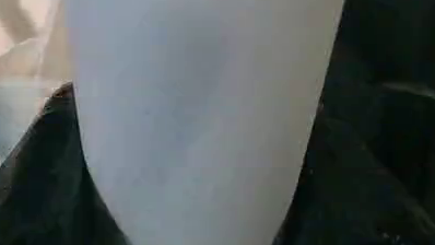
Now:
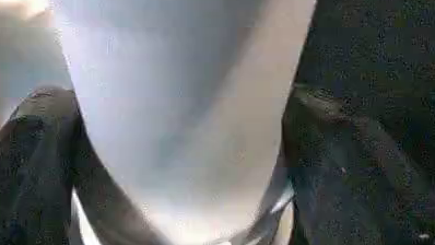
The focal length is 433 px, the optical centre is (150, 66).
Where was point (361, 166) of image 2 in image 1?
on the gripper
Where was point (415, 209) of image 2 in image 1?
on the gripper
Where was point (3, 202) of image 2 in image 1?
on the gripper
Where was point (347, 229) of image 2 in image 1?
on the gripper
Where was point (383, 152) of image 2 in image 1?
on the gripper
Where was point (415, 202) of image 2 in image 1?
on the gripper
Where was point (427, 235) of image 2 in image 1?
on the gripper
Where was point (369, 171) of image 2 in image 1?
on the gripper
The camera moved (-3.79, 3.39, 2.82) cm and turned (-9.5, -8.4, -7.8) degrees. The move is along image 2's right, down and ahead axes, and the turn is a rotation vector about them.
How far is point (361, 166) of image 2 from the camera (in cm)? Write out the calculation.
Match in image 1: it moves with the camera, so can't triangulate
Depth ≈ 7.0 cm
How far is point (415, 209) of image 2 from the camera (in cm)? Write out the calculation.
Match in image 1: it moves with the camera, so can't triangulate
Depth ≈ 6.0 cm
